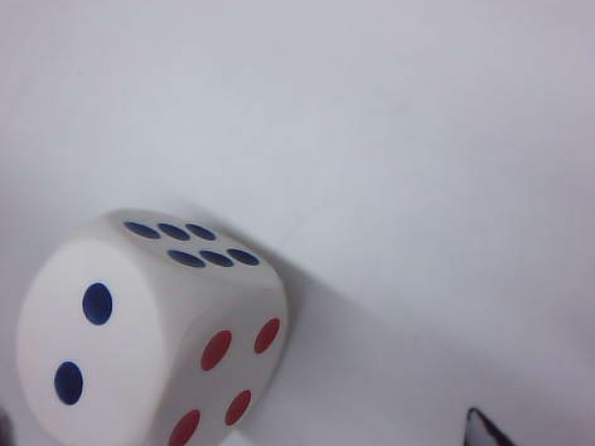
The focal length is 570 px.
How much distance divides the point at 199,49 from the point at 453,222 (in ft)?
0.53

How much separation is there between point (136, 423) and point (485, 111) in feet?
0.57

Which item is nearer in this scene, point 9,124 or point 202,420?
point 202,420

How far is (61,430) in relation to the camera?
0.705 ft

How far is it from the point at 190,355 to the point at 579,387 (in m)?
0.14

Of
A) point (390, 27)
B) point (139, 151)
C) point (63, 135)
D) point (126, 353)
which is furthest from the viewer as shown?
point (63, 135)

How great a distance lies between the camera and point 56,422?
217mm

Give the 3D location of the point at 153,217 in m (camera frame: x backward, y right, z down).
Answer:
(-0.249, -0.063, -0.003)

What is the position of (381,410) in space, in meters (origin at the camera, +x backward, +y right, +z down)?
(-0.242, 0.035, 0.077)

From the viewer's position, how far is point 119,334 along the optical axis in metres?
0.20

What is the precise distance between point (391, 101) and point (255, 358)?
0.406 ft

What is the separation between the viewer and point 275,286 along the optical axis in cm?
23.9

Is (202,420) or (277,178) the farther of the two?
(277,178)

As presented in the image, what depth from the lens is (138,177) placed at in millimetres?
314

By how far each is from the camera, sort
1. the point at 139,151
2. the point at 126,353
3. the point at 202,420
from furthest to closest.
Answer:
the point at 139,151
the point at 202,420
the point at 126,353

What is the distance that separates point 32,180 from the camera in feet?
1.17

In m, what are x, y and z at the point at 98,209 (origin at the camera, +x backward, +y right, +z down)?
(-0.327, -0.114, -0.008)

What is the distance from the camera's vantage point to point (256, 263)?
253 mm

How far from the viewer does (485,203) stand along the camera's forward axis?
0.23 meters

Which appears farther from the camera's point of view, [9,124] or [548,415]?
[9,124]

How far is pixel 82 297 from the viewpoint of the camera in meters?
0.21

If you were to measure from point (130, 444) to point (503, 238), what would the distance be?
0.509ft

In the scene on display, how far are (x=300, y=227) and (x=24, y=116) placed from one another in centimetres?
21.4
